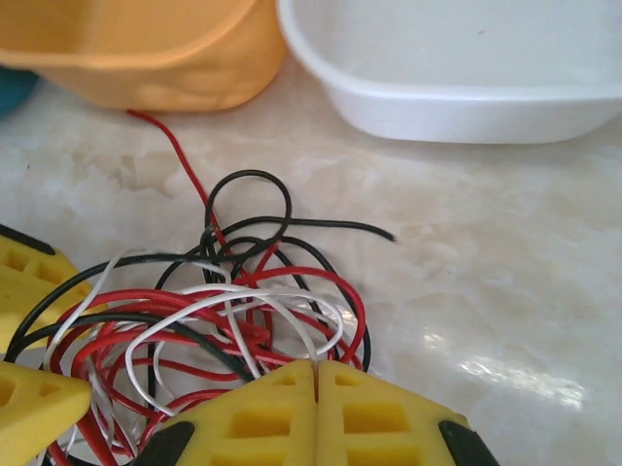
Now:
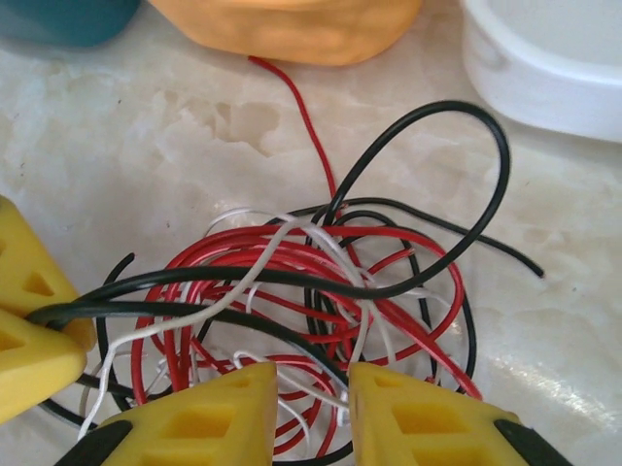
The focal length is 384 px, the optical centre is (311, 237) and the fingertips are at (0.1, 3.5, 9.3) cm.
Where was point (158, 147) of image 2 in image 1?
[70, 204]
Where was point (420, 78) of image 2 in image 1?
[298, 110]
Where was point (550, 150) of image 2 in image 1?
[411, 157]
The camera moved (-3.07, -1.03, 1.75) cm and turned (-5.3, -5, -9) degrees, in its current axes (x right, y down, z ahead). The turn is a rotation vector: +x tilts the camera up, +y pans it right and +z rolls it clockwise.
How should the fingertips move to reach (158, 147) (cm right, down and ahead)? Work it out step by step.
Match in image 1: (70, 204)
Lens distortion: small
Corrected for the turn = (70, 204) rotated by (5.3, 5, 9) degrees = (121, 137)
Disparity in x = 121 - 158 = -37 px
Pixels from centre = 121 - 311 = -190 px
Depth = (focal length * move right - pixels from centre * move ahead) / disparity = (384 * (-3.07) - (-190) * 1.75) / (-37) = (-1178.88 - (-332.5)) / (-37) = -846.38 / (-37) = 22.9 cm
Right of the camera = (x - centre x) * depth / focal length = (158 - 311) * 22.9 / 384 = -9.1 cm
Down from the camera = (y - centre y) * depth / focal length = (147 - 237) * 22.9 / 384 = -5.4 cm
From the fingertips = (right, down, depth) - fingertips = (-9.1, -5.4, 22.9) - (0.1, 3.5, 9.3) = (-9.2, -8.9, 13.6) cm
Is that point where the fingertips would close? no
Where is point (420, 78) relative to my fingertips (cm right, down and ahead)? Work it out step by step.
Match in image 1: (298, 110)
Lens distortion: small
Corrected for the turn = (298, 110) rotated by (5.3, 5, 9) degrees = (355, 71)
Disparity in x = 355 - 420 = -65 px
Pixels from centre = 355 - 311 = 44 px
Depth = (focal length * move right - pixels from centre * move ahead) / disparity = (384 * (-3.07) - 44 * 1.75) / (-65) = (-1178.88 - 77) / (-65) = -1255.88 / (-65) = 19.3 cm
Right of the camera = (x - centre x) * depth / focal length = (420 - 311) * 19.3 / 384 = 5.5 cm
Down from the camera = (y - centre y) * depth / focal length = (78 - 237) * 19.3 / 384 = -8.0 cm
From the fingertips = (right, down, depth) - fingertips = (5.5, -8.0, 19.3) - (0.1, 3.5, 9.3) = (5.4, -11.5, 10.0) cm
Is that point where the fingertips would close? no
